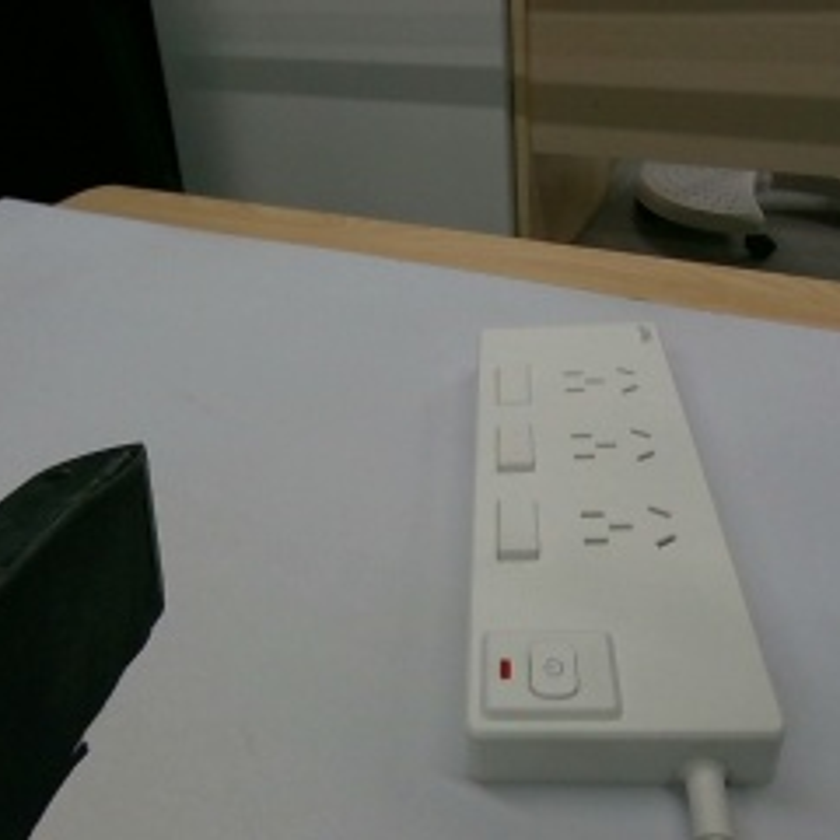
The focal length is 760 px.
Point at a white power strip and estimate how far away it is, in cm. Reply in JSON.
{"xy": [621, 691], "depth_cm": 21.2}
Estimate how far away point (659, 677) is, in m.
0.215
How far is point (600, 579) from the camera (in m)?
0.244
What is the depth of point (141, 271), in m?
0.521
